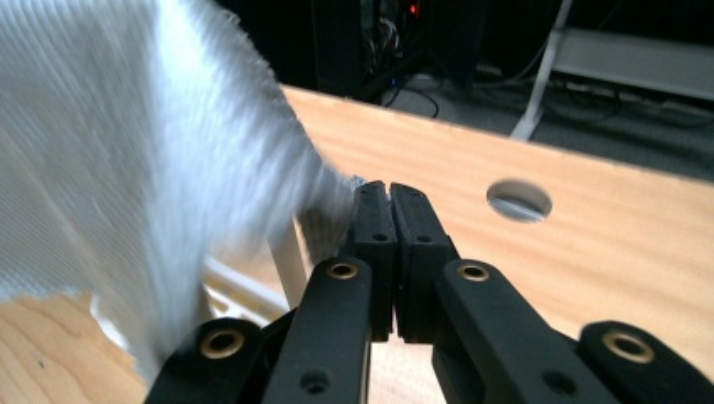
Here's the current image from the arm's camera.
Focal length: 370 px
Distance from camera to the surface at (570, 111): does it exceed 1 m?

yes

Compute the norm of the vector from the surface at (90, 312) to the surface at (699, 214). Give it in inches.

17.1 in

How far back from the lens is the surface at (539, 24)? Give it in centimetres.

153.2 cm

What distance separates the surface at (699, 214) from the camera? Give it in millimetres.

270 mm

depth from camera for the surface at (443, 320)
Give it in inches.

2.9 in

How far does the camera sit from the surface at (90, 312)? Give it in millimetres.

236 mm

